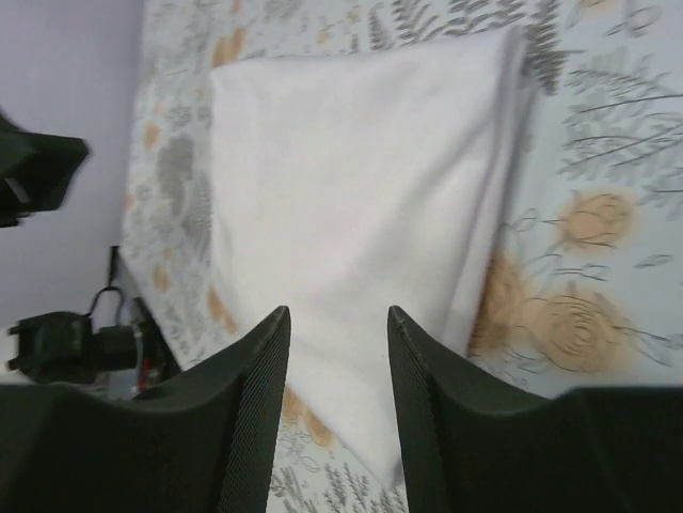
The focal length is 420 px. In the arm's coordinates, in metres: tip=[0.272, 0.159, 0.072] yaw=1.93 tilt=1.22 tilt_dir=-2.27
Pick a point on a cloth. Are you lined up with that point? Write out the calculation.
Cloth: pixel (359, 171)
Spot straight below the gripper: (423, 312)
Gap right in the image ~ -0.033 m
Gap up in the image ~ 0.067 m
Image right, in the arm's axes = (cos(yaw), sin(yaw)) = (cos(1.93), sin(1.93)) = (-0.352, 0.936)
Image up, in the arm's axes = (-sin(yaw), cos(yaw)) = (-0.936, -0.352)
Move = gap right * image right + gap up * image up = -0.033 * (-0.352, 0.936) + 0.067 * (-0.936, -0.352) = (-0.051, -0.054) m
Target = tip + move = (0.272, 0.159) + (-0.051, -0.054) = (0.221, 0.105) m
Length of the move = sqrt((-0.051)**2 + (-0.054)**2) = 0.074 m
Lined up (within 0.02 m)? 0.074 >= 0.02, so no
